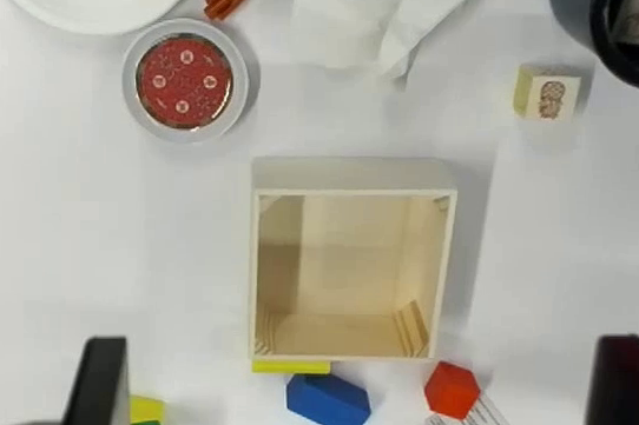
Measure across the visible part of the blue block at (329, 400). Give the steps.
True span: about 6.6 cm
Endpoints: (289, 382), (367, 418)
Span in pixels = sqrt((367 - 289)^2 + (418 - 382)^2) = 86 px
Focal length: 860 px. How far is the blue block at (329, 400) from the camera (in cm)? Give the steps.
Distance = focal length * true span / span in pixels = 860 * 6.6 / 86 = 66.0 cm
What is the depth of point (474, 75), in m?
0.577
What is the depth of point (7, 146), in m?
0.613
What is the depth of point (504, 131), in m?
0.594
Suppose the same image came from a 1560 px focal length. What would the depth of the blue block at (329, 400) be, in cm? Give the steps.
Distance = focal length * true span / span in pixels = 1560 * 6.6 / 86 = 119.7 cm
